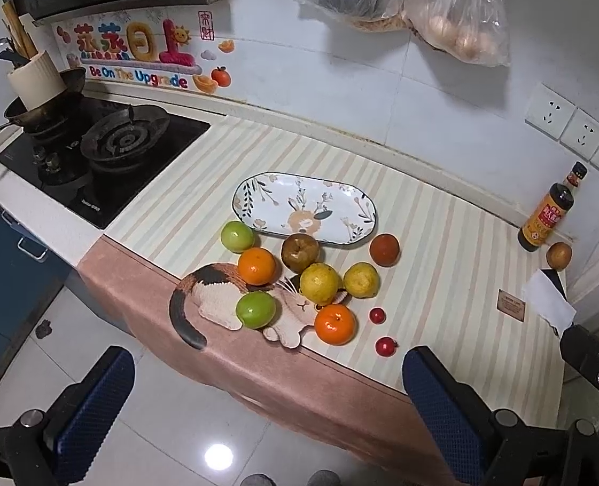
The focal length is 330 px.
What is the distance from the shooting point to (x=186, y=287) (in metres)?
0.540

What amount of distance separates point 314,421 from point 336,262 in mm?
281

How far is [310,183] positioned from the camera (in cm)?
67.4

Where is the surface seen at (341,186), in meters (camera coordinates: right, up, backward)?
(0.088, 0.115, -0.669)

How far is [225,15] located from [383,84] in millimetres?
391

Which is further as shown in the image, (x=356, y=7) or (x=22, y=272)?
(x=22, y=272)

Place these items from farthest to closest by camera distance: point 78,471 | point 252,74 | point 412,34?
point 252,74 > point 412,34 > point 78,471

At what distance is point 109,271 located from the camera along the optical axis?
0.545 meters

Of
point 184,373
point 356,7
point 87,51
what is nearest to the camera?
point 356,7

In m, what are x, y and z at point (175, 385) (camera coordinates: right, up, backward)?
(-0.476, -0.562, -1.132)

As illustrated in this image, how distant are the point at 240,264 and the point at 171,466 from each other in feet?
3.177

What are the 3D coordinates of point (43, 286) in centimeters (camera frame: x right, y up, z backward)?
(-118.3, -19.8, -117.8)

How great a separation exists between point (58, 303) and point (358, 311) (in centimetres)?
147.5

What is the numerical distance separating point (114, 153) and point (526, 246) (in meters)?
1.020

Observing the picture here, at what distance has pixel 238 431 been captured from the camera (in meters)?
1.059

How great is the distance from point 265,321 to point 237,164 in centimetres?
39.4

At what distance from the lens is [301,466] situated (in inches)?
39.33

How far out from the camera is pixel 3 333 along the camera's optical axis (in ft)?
3.206

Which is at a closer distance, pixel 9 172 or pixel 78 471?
pixel 78 471

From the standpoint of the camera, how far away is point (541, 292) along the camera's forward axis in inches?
22.32

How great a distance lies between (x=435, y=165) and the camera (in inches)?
27.84

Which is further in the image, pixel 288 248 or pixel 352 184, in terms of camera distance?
pixel 352 184

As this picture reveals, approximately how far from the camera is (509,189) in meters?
0.643
